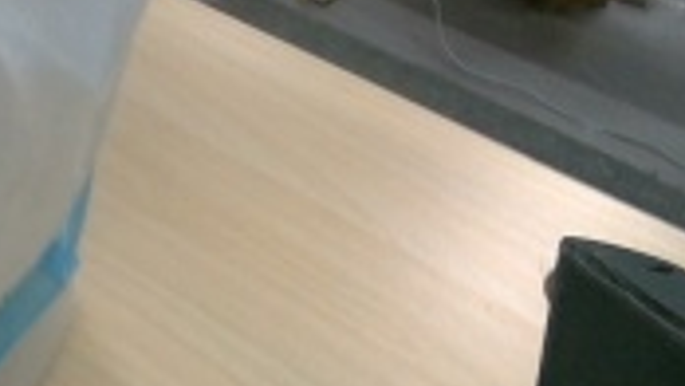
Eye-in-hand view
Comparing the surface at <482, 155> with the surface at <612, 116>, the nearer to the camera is the surface at <482, 155>.
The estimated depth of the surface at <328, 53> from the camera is 159.3 cm.
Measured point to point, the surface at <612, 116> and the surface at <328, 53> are 49.7 cm apart.
